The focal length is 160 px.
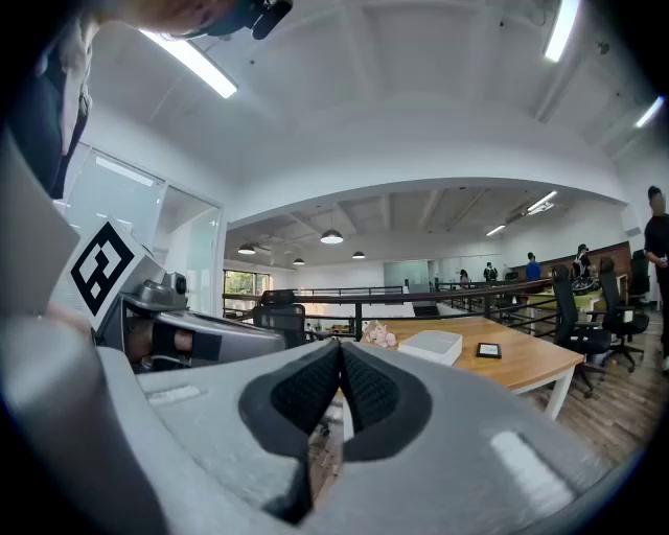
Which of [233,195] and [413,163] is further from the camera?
[233,195]

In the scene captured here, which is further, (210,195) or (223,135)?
(210,195)

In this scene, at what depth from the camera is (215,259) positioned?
2.212 meters

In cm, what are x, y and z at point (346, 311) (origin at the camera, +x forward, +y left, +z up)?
(535.3, -38.2, -164.3)

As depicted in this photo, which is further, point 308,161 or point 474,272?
point 474,272

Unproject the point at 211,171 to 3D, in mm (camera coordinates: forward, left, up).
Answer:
(2089, 2149, 1615)

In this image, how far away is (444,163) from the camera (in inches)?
56.35

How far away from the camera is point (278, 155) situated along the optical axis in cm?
209.8

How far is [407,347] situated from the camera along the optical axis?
1.980 feet

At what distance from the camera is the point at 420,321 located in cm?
127.2

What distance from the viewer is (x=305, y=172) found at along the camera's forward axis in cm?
202.0

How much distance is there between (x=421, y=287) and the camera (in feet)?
17.144

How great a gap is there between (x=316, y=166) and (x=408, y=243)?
4.263 meters

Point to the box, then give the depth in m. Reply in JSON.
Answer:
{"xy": [433, 346], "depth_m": 0.570}

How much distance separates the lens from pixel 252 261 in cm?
537.9

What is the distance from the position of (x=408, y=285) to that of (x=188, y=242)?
243.50 inches

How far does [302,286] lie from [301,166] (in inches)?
176.77

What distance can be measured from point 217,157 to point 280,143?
1.135 metres
